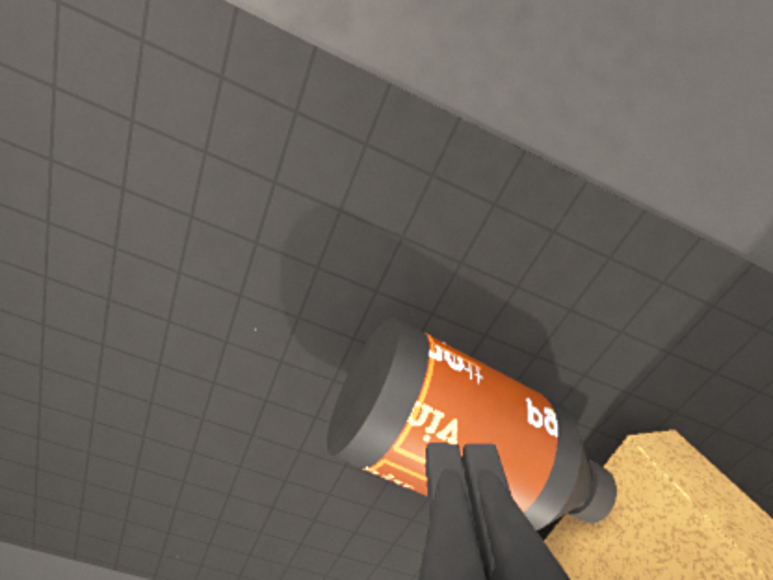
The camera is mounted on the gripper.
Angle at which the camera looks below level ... 63 deg
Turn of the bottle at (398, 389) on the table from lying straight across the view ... 30 deg
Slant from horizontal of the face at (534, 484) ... 24 deg
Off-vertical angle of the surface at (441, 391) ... 34 deg
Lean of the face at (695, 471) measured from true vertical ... 0 deg
